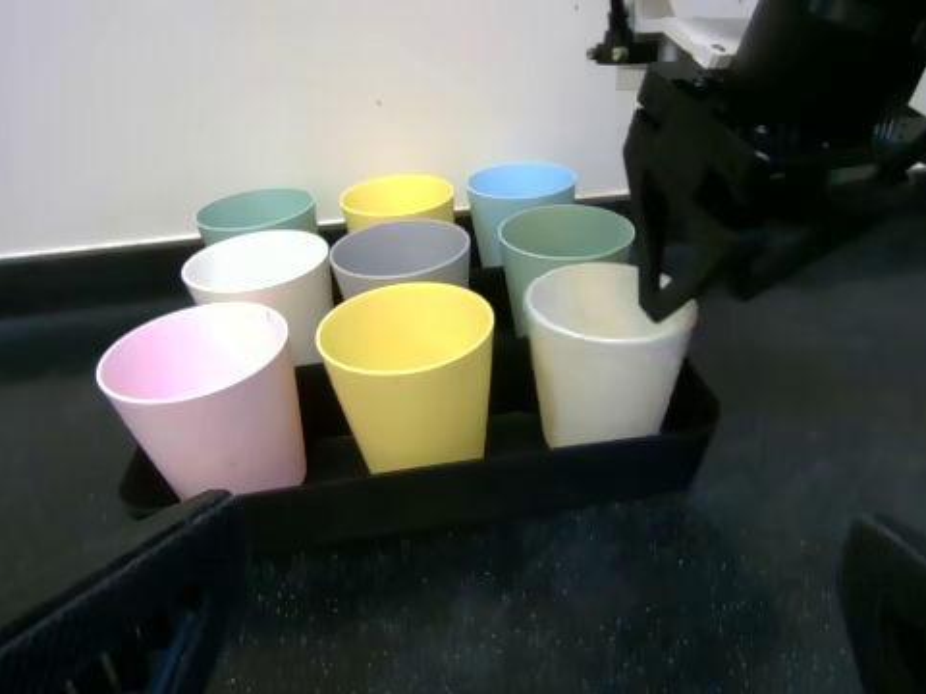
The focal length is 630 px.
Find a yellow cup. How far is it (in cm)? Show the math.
Location: (404, 336)
Edge pixels: (398, 286), (425, 465)
Size in pixels = √((425 − 398)² + (465 − 286)²) = 181 px
Real size ≈ 8.2 cm
Depth = focal length × real size ÷ size in pixels = 630 × 8.2 ÷ 181 = 28.5 cm
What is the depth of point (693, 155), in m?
0.210
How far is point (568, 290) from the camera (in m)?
0.293
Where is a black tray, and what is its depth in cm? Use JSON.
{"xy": [354, 504], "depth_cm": 26.3}
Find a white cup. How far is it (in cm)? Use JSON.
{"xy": [606, 355], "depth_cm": 25.0}
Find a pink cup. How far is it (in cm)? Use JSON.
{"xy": [195, 374], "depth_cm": 28.3}
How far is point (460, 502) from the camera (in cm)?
27.3
